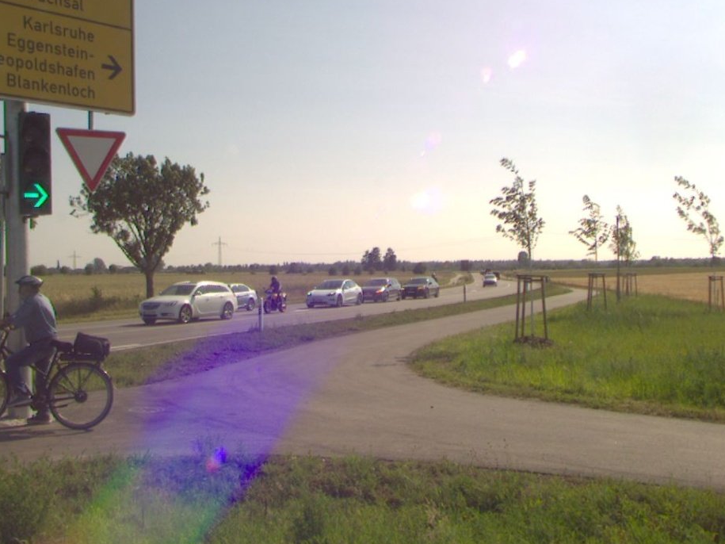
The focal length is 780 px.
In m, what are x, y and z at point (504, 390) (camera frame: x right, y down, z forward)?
(2.25, 1.82, 12.59)

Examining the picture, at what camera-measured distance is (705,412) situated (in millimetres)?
10600

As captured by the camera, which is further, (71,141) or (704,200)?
(704,200)

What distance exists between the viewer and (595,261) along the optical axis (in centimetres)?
3323

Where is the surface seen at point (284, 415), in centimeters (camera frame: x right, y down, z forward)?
(-99, 176, 983)

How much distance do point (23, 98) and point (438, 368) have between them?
30.9 feet

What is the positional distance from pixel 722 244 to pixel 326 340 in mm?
23382

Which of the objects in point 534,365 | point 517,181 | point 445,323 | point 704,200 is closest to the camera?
point 534,365

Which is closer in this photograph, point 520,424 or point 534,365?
point 520,424

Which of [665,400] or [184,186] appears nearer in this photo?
[665,400]

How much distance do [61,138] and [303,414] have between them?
176 inches

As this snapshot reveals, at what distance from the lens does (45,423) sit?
8.67m

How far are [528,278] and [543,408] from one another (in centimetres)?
1062

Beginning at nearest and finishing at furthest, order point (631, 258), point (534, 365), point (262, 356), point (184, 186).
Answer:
point (534, 365), point (262, 356), point (184, 186), point (631, 258)

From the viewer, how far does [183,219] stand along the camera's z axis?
48953 millimetres

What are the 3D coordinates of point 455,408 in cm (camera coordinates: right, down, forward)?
(128, 181, 1082)

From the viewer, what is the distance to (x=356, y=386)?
42.0 ft

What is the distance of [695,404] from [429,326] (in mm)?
16836

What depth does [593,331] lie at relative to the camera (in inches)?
1007

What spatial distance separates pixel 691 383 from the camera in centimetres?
1238

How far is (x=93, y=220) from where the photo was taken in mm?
46889

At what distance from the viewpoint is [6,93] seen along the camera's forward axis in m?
8.54

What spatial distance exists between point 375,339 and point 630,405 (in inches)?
468
